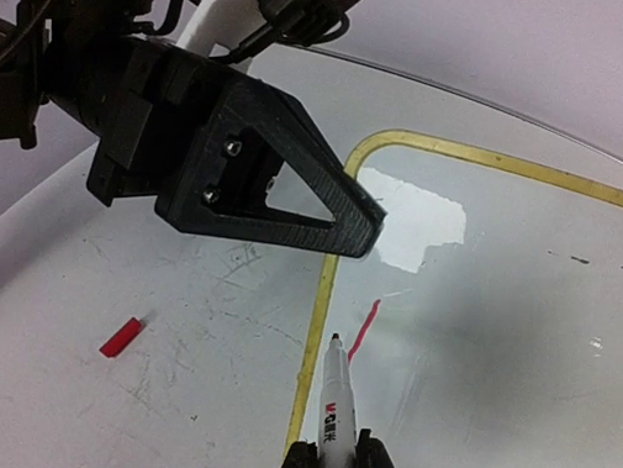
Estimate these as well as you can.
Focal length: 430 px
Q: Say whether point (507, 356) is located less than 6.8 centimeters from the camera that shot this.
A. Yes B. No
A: B
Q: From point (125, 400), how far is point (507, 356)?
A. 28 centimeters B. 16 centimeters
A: A
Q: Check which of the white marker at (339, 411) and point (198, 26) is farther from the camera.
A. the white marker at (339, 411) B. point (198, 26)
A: B
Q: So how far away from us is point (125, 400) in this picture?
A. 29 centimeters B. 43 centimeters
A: A
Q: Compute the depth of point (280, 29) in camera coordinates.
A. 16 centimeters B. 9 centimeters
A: A
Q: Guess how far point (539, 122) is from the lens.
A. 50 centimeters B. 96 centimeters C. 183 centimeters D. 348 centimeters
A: A
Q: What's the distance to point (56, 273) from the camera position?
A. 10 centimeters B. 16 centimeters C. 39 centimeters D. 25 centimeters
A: C
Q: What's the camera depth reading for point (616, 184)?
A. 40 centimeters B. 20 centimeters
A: A
